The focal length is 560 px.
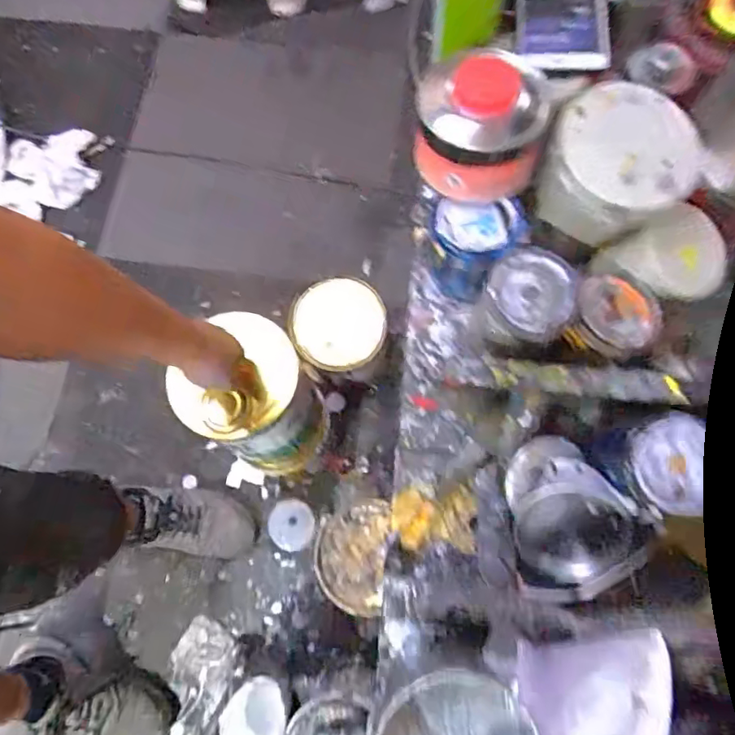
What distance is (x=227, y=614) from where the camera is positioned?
3.338ft

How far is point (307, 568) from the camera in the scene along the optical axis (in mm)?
1027

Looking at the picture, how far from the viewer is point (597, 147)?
17.41 inches

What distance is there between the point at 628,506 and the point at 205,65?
141.7cm

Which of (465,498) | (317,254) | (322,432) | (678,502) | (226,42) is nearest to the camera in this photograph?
(678,502)

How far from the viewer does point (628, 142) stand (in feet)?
1.45

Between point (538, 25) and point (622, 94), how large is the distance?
0.411ft

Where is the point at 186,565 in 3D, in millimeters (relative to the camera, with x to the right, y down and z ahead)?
(-331, 363, 1023)

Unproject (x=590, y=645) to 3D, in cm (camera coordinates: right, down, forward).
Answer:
(16.4, 20.4, 41.1)

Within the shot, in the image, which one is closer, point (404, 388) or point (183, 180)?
point (404, 388)

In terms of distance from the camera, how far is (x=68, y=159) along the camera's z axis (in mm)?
1272

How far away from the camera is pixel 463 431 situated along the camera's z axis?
51.2 centimetres

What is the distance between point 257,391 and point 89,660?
2.174 feet

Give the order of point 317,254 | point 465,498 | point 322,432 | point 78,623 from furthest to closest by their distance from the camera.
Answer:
1. point 317,254
2. point 78,623
3. point 322,432
4. point 465,498

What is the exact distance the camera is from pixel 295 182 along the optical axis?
1.27m

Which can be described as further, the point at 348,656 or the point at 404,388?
the point at 348,656

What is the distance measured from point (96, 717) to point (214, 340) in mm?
714

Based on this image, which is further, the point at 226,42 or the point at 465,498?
the point at 226,42

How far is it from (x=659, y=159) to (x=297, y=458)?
24.45 inches

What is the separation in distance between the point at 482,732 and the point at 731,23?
62.5 cm

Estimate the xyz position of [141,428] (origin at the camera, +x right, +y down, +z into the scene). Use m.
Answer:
(-0.453, 0.122, 1.120)

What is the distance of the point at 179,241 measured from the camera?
1309 mm

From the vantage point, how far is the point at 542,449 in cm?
47.5
